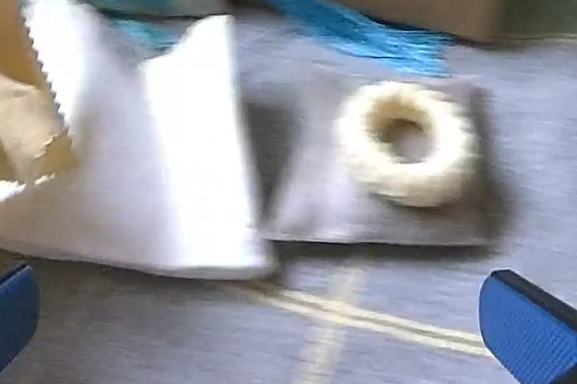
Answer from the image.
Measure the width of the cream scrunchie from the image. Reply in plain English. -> Maybe 0.046 metres.
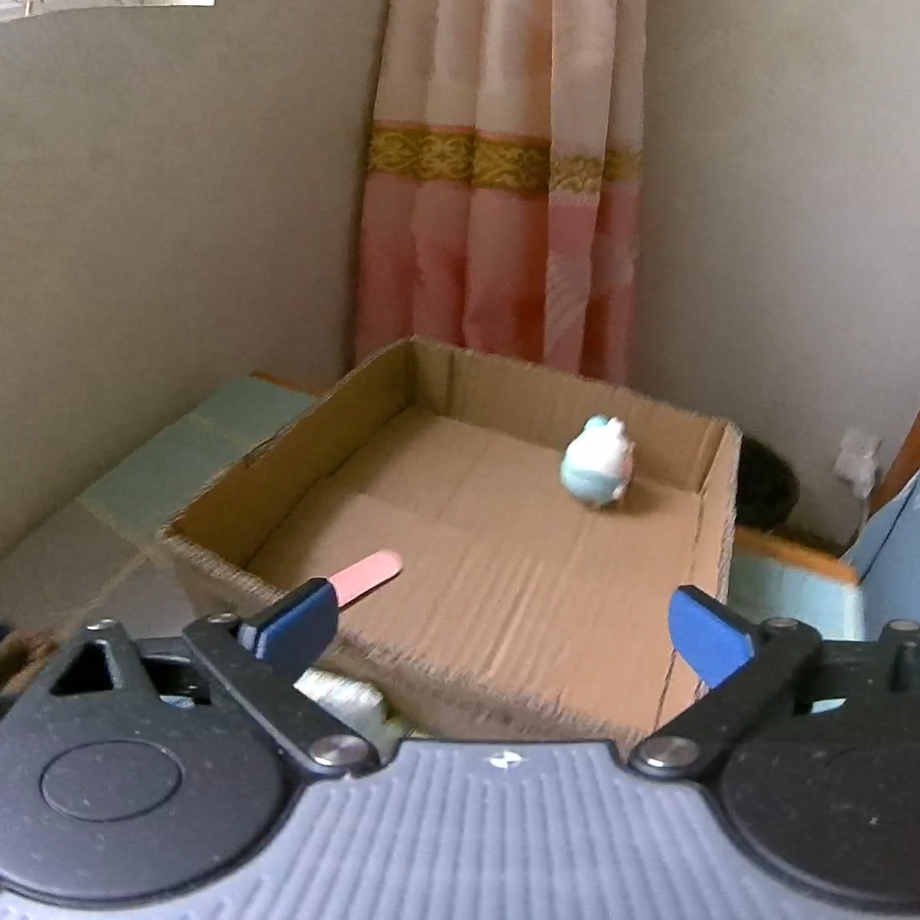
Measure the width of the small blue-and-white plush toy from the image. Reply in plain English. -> Maybe 0.045 metres.
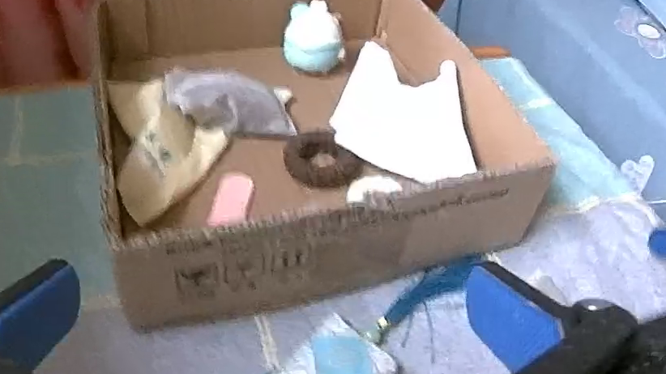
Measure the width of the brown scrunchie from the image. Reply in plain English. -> Maybe 0.045 metres.
